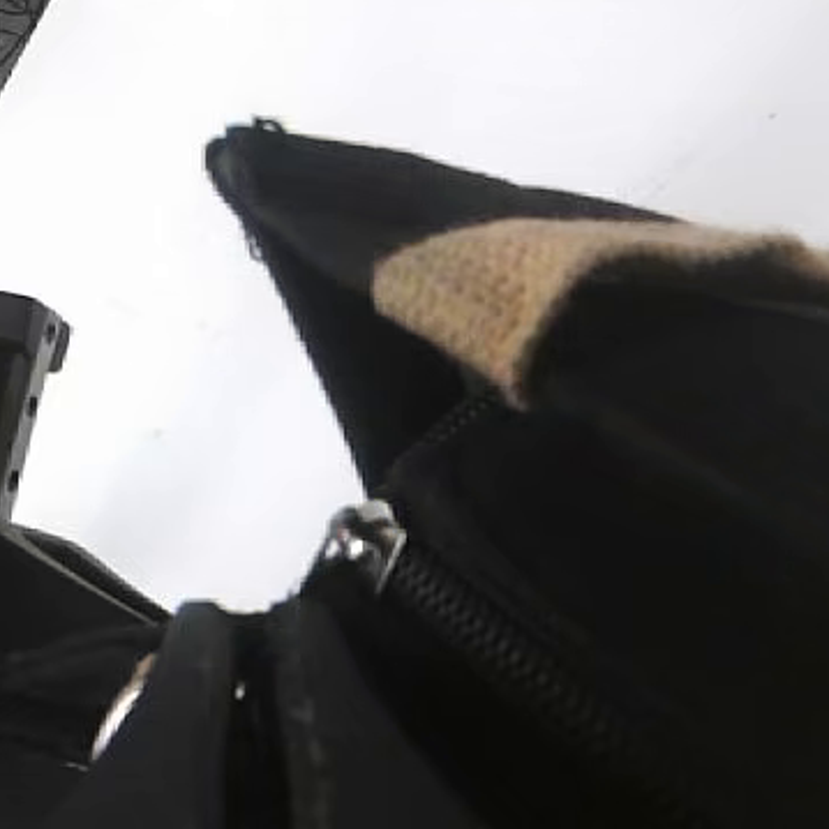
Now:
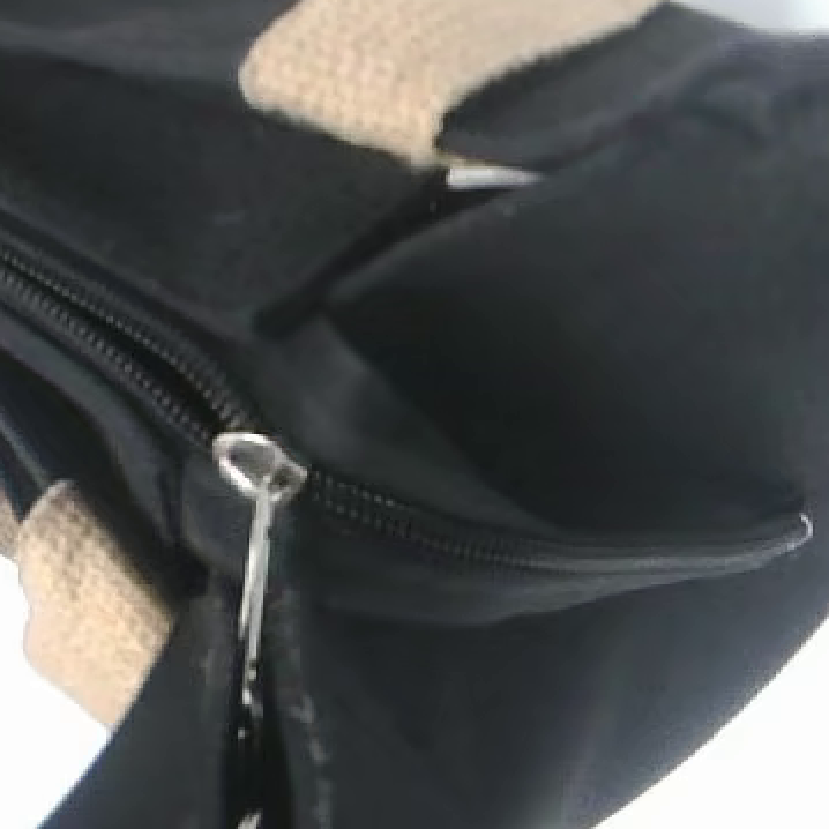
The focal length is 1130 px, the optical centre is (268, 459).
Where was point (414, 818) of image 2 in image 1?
on the gripper
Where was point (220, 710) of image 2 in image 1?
on the gripper
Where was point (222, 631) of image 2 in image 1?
on the gripper
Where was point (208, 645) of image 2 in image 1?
on the gripper
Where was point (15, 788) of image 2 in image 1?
out of view
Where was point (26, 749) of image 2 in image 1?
out of view
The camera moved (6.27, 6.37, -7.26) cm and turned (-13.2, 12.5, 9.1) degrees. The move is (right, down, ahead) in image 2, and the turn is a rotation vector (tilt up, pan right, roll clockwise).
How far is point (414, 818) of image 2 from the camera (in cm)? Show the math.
Same point in image 1: it moves with the camera, so can't triangulate
Estimated depth: about 7.9 cm
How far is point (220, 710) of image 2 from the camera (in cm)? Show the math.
Same point in image 1: it moves with the camera, so can't triangulate
Estimated depth: about 9.4 cm
